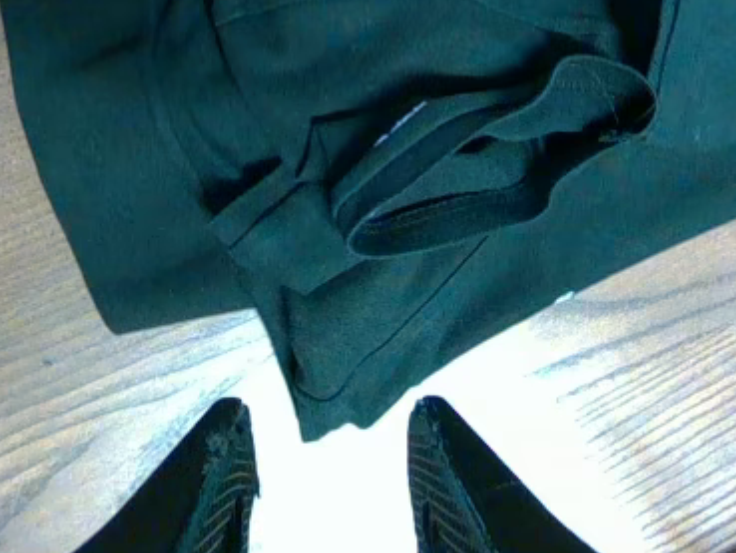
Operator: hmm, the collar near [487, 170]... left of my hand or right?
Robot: right
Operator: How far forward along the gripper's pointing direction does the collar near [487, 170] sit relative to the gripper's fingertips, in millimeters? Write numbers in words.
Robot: one hundred ninety millimetres
